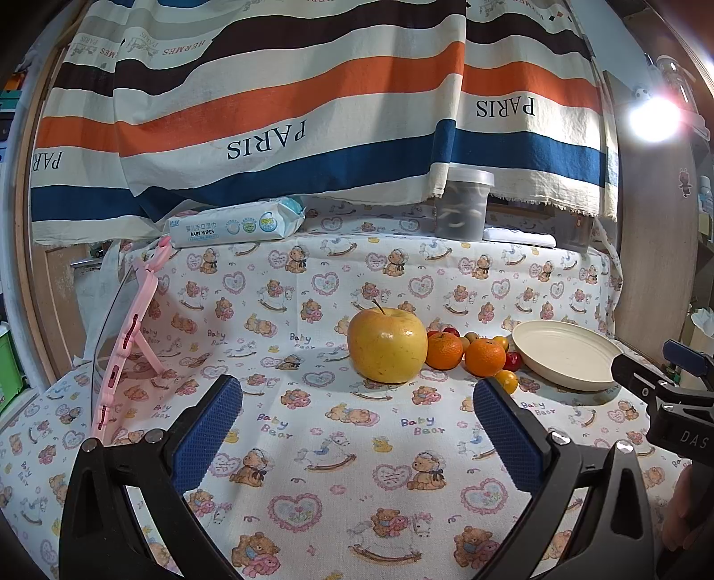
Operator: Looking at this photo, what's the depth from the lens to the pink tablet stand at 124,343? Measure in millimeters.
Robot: 168 millimeters.
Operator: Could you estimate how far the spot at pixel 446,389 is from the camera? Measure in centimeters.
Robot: 27 centimeters.
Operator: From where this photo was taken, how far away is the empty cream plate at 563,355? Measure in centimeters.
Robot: 31 centimeters.
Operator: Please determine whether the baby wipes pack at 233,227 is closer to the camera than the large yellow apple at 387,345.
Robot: No.
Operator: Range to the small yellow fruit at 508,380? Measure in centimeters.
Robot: 24 centimeters.
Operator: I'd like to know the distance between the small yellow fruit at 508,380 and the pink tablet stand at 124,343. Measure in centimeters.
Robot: 37 centimeters.
